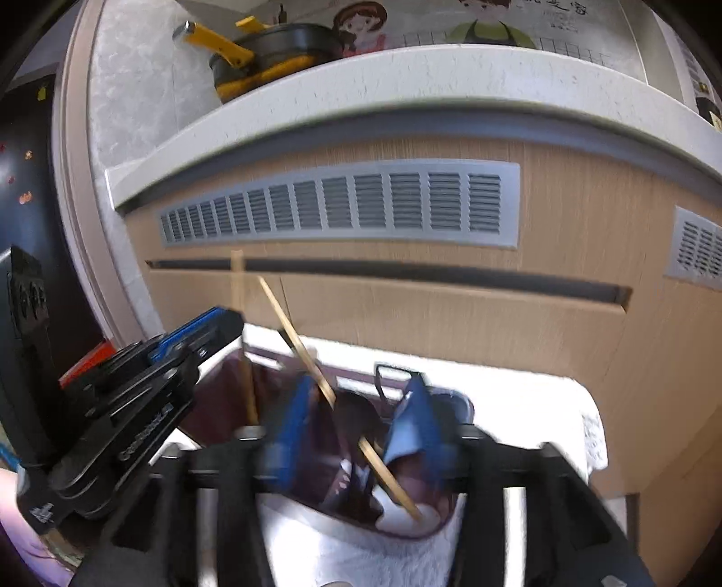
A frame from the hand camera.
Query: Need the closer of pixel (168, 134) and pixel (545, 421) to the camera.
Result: Pixel (545, 421).
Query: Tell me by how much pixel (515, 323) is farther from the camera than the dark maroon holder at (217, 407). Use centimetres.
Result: 7.6 centimetres.
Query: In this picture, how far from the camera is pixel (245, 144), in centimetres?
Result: 26.8 centimetres.
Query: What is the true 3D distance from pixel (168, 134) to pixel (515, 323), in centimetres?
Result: 89.9 centimetres.
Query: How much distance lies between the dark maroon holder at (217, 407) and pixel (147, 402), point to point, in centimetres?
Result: 11.9 centimetres.
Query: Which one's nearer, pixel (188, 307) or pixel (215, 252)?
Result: Pixel (215, 252).
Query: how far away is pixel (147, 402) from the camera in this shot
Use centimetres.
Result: 8.1 centimetres.
